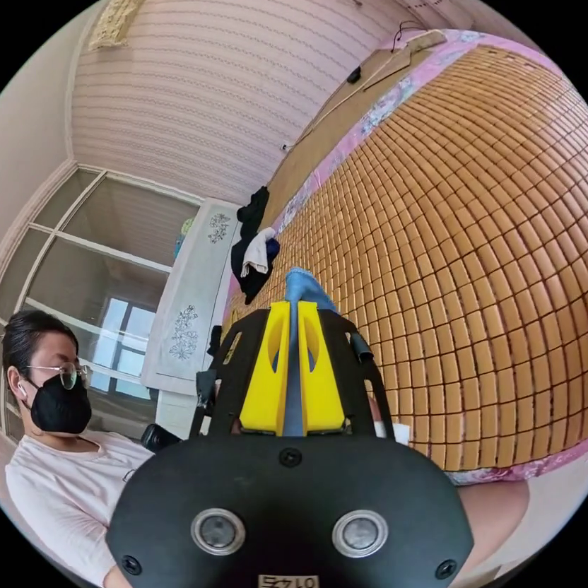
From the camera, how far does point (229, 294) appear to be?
4.778ft

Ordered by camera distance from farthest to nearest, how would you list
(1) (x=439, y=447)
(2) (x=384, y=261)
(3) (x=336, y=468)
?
(2) (x=384, y=261), (1) (x=439, y=447), (3) (x=336, y=468)

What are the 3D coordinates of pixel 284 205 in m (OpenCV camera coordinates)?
(-0.050, -0.470, 0.994)

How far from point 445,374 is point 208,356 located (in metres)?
1.41

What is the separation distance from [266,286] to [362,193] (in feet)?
1.74

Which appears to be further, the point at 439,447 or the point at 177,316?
the point at 177,316

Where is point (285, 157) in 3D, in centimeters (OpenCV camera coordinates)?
(-7.0, -113.6, 143.2)

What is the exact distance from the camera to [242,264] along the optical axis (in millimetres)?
952

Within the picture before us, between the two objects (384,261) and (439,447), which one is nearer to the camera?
(439,447)

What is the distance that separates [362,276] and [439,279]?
15.7 cm

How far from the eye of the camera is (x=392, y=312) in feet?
0.94

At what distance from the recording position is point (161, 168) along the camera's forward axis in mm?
1448

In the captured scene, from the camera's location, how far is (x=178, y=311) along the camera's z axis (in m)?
1.29

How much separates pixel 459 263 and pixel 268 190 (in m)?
1.63

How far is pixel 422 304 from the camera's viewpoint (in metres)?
0.25

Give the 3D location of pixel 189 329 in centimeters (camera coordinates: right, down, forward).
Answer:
(-75.3, 24.9, 128.9)

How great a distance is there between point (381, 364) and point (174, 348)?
53.82 inches

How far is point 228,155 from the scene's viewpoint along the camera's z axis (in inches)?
56.72

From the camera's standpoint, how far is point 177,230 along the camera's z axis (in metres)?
1.73

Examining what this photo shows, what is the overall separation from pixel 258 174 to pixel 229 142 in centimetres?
39.6

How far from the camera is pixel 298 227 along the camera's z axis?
0.73 metres

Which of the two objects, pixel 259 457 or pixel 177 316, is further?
pixel 177 316

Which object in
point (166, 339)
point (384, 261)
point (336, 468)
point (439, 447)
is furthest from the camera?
point (166, 339)
